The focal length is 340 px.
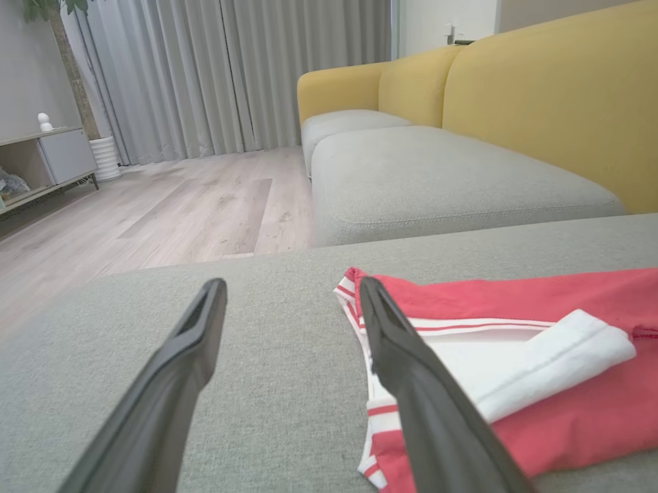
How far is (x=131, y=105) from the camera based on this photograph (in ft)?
10.78

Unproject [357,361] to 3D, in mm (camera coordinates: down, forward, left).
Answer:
(83, 240, -20)

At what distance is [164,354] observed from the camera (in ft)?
0.23

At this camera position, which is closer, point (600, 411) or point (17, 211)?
point (600, 411)

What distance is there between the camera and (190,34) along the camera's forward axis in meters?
3.10

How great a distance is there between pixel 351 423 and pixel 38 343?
32.1cm

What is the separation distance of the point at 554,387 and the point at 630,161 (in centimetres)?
73.3

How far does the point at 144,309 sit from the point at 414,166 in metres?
0.66

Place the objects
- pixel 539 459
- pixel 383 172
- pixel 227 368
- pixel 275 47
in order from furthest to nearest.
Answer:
pixel 275 47 > pixel 383 172 > pixel 227 368 > pixel 539 459

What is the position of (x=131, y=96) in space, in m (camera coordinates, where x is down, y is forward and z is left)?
(-1.557, 3.252, 2.020)

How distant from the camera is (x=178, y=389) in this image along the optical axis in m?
0.06

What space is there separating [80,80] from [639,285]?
3559 mm

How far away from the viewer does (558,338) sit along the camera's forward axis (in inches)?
7.85

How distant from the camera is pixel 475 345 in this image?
224 millimetres

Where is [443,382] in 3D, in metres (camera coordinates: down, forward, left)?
(0.028, 0.069, -0.023)

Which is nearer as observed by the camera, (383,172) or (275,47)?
(383,172)

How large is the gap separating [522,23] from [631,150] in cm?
106.7

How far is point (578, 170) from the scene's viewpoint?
2.707 ft

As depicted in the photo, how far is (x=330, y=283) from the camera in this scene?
341 millimetres

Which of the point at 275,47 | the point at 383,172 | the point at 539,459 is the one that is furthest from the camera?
the point at 275,47

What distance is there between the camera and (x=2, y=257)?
142.3 cm

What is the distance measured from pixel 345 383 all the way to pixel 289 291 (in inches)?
5.10

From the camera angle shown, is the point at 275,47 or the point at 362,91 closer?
the point at 362,91
